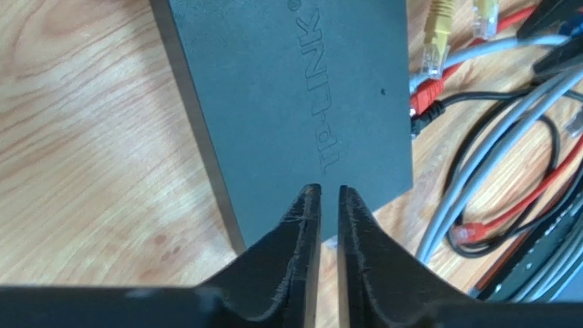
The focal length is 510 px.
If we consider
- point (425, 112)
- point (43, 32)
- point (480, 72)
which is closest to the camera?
point (43, 32)

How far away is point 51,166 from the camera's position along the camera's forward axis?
19.4 cm

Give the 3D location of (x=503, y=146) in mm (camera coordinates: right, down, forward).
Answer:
(135, -11, 313)

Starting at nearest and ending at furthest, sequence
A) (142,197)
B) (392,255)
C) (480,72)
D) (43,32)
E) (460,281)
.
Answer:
(392,255) < (43,32) < (142,197) < (480,72) < (460,281)

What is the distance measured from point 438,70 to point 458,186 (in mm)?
83

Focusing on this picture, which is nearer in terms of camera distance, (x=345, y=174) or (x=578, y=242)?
(x=345, y=174)

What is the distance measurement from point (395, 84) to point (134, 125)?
0.378 feet

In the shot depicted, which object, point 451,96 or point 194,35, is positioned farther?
point 451,96

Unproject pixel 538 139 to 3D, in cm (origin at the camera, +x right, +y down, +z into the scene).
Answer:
(19.3, -1.9, 37.9)

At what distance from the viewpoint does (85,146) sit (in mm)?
196

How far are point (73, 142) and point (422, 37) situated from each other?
0.576 ft

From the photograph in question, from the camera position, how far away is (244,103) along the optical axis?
0.194 m

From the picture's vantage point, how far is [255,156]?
209mm

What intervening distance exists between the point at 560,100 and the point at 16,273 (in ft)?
1.192

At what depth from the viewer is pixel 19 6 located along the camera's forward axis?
0.537ft

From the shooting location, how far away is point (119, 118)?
198 millimetres

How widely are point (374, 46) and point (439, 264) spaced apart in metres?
0.226

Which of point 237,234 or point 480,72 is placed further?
point 480,72

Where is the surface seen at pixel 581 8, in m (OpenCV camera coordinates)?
(0.121, -0.064, 0.197)

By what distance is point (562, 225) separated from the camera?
0.473m

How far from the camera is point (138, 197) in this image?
0.219 m

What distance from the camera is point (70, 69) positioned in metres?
0.181

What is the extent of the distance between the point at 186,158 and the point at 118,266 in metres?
0.057
